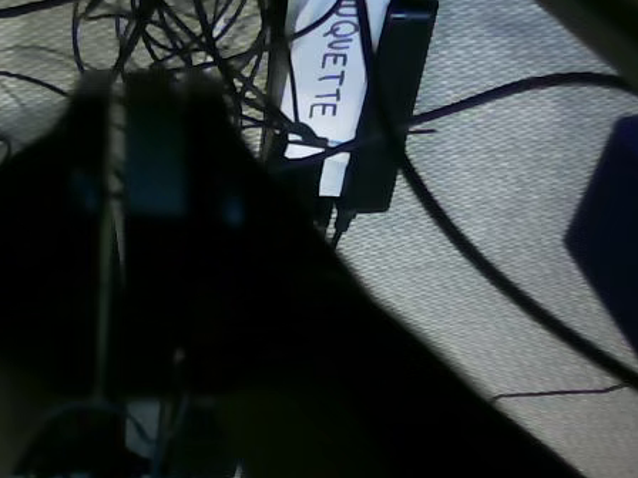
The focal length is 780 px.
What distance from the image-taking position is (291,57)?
0.575 m

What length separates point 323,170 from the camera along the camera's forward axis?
2.105 feet

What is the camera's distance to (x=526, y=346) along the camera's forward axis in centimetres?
95.7

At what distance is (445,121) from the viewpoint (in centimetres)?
74.1

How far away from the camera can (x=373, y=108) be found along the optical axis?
0.616 metres

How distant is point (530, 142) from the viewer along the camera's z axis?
0.776 meters

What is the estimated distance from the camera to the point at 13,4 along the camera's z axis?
533 mm

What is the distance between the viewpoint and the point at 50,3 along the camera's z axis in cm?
53.9

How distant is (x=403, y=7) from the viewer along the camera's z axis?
0.575 meters
